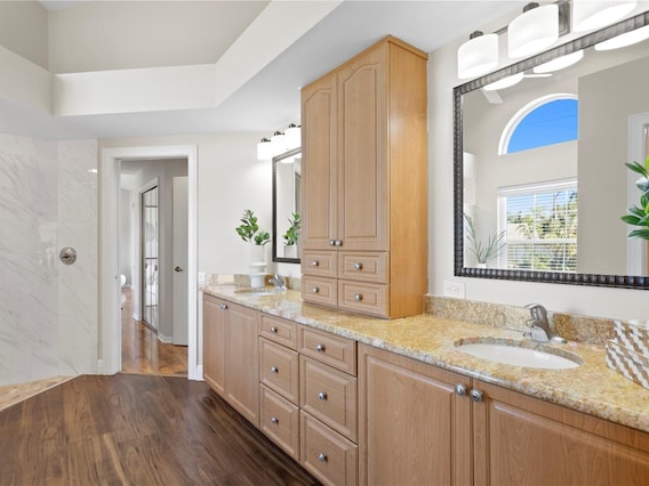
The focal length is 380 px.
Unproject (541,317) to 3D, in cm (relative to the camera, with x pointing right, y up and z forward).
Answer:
(84, -29, 144)

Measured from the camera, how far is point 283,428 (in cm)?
214

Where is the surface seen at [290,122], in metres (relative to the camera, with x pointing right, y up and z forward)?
(-0.28, 1.02, 3.20)

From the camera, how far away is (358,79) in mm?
2006

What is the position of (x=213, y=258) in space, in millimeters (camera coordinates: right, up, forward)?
(-1036, -144, 3548)

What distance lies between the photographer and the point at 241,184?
139 inches

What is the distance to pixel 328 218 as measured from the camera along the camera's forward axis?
2.23 m

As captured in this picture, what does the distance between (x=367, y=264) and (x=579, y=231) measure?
37.0 inches

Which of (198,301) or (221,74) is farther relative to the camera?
(198,301)

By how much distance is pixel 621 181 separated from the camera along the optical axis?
1.34 metres

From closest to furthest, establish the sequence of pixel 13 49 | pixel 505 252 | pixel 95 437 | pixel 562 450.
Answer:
1. pixel 562 450
2. pixel 505 252
3. pixel 95 437
4. pixel 13 49

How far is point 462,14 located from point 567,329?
144 cm

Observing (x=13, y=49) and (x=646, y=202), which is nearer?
(x=646, y=202)

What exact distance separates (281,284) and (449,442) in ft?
6.52

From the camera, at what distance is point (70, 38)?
11.1 feet

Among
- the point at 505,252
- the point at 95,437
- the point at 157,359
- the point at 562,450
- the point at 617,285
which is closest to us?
the point at 562,450

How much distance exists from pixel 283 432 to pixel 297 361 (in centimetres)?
47

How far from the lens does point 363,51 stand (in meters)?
1.98

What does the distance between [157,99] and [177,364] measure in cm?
259

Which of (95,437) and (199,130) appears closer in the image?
(95,437)

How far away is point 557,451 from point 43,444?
288 cm

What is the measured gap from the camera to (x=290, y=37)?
1.96m

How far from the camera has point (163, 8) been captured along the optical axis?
129 inches
